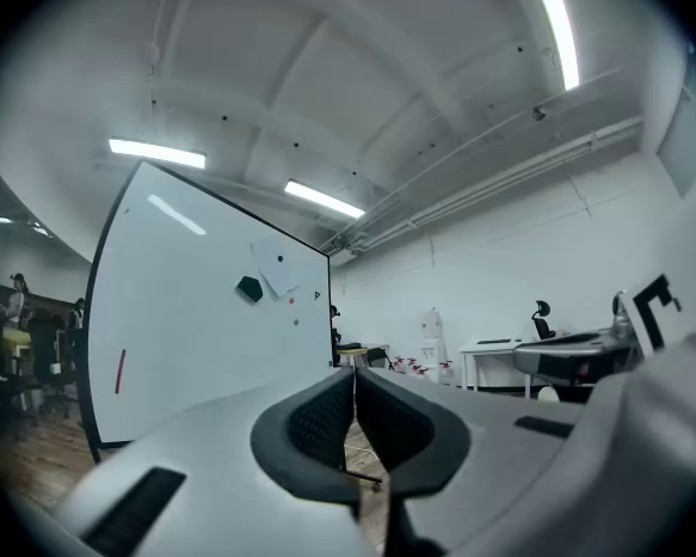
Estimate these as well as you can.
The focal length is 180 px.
> What's the depth of pixel (416, 232) in this frame? (Unit: feet) Round it.
11
> hey which is further back, pixel (505, 378) or pixel (239, 359)
pixel (505, 378)
> i need the depth for pixel (289, 202)
(Unit: feet) Round it.
11
> Now determine: pixel (455, 336) or pixel (419, 356), which is farther from the camera?
pixel (419, 356)
> distance camera pixel (211, 147)
(Unit: feet) Round it.
7
